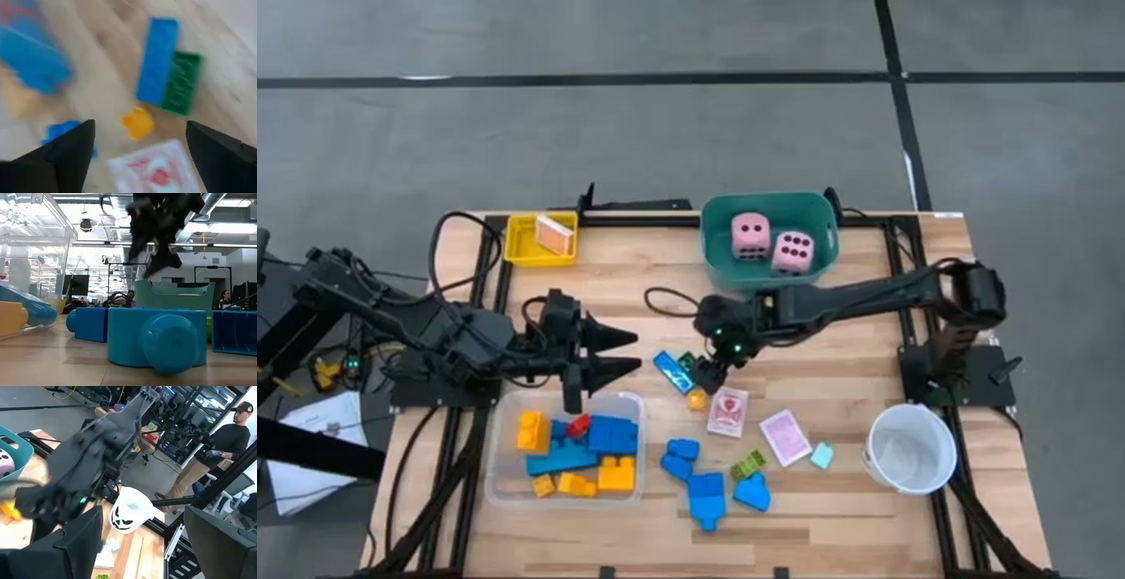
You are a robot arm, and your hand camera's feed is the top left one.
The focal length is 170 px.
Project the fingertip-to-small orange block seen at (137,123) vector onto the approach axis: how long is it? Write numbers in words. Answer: Nine centimetres
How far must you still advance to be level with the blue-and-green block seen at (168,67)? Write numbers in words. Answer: Ten centimetres
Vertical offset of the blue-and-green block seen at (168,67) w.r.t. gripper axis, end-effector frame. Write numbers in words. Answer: Two centimetres up
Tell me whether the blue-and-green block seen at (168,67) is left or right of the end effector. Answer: Right
